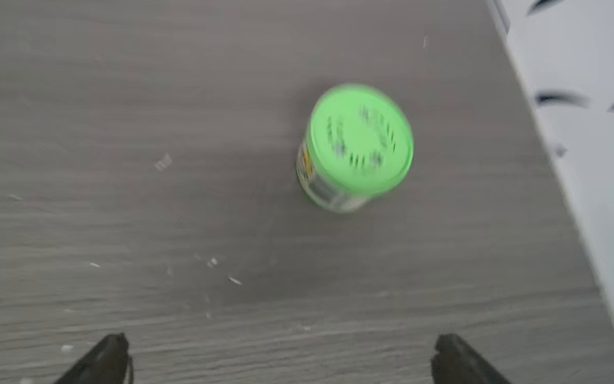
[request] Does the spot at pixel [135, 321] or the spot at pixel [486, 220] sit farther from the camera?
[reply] the spot at pixel [486, 220]
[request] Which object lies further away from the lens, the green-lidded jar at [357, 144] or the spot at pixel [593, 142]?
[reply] the spot at pixel [593, 142]
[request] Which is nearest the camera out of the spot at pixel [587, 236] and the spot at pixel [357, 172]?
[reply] the spot at pixel [357, 172]
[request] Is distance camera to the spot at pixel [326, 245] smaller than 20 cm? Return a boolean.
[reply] false
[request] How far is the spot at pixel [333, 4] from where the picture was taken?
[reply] 34.1 cm
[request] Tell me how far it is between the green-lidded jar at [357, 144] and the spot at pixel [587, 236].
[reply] 23.4 cm
